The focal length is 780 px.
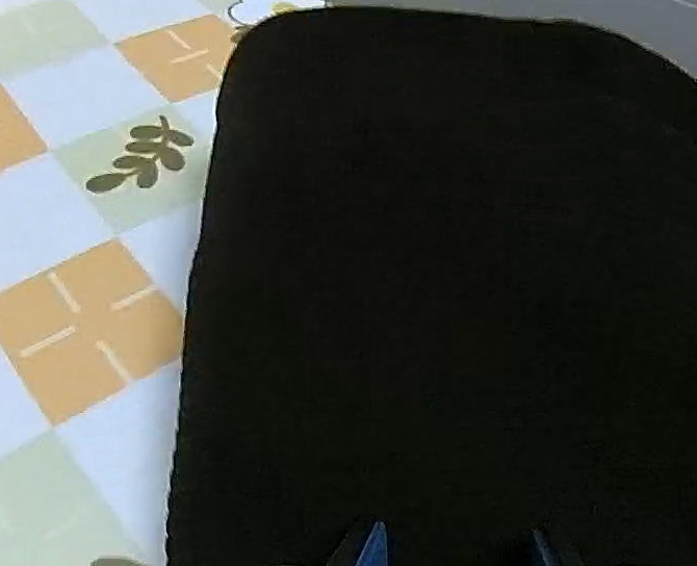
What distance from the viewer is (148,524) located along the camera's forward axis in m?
0.19

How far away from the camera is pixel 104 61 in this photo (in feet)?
0.97

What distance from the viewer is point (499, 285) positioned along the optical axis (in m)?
0.18

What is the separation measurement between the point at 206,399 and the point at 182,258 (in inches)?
3.43

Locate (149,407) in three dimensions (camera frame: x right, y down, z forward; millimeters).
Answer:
(-56, 33, 207)

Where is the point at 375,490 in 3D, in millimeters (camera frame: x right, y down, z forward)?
(5, 42, 153)

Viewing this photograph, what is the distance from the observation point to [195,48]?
311mm

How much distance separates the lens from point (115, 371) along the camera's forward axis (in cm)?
21.1

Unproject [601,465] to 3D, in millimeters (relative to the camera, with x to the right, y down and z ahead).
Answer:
(56, 41, 162)

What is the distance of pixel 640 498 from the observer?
0.520 ft

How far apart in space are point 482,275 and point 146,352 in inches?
3.91

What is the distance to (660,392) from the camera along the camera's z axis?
174 mm

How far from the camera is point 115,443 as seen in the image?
0.20 meters

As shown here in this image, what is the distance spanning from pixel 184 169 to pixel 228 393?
124mm

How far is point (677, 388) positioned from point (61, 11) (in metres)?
0.29

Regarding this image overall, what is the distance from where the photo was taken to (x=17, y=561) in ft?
0.56

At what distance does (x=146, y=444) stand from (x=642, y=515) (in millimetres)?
127

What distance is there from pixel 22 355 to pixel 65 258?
0.04 meters
